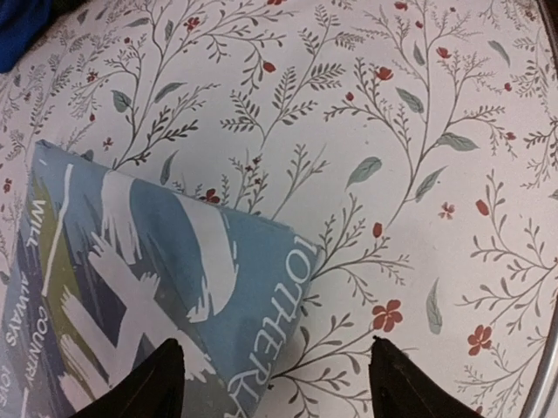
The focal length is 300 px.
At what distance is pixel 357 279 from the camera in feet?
0.51

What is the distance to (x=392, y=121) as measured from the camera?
6.75 inches

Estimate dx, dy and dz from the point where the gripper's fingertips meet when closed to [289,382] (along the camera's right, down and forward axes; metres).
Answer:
(0.007, 0.048, 0.053)

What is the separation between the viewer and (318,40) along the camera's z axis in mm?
194

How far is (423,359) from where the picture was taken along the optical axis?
0.14 metres

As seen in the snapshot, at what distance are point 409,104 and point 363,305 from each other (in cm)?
12.7

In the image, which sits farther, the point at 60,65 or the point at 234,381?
the point at 60,65

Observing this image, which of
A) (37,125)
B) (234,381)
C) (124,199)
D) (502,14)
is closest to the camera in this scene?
(234,381)

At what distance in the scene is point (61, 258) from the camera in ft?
0.52

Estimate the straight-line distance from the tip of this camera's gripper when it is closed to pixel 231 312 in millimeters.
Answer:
54

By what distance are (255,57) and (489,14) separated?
21.7 cm

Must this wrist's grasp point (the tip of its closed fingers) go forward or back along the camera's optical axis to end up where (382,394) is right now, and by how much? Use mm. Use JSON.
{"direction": "back", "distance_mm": 31}

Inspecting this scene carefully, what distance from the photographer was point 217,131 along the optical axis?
18.7cm

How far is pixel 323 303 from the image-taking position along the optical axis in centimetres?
15.4

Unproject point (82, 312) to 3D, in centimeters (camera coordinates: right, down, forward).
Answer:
(-12.2, 6.8, 15.2)

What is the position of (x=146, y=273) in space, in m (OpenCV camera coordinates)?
(-0.070, 0.037, 0.148)

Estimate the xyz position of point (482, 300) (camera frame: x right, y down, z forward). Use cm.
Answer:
(12.1, 5.6, 13.9)

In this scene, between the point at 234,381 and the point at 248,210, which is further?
the point at 248,210

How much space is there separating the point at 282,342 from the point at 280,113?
136 mm

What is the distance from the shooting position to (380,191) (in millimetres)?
163

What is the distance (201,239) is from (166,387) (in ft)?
0.31

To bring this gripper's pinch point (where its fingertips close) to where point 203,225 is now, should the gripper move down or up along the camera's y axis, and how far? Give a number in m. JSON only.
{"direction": "up", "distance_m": 0.041}

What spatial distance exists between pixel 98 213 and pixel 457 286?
21.5 cm

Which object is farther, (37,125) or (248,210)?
(37,125)

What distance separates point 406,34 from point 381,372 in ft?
0.73

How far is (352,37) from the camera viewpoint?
190mm

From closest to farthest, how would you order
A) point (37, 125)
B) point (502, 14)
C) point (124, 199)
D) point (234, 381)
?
point (234, 381) → point (124, 199) → point (502, 14) → point (37, 125)
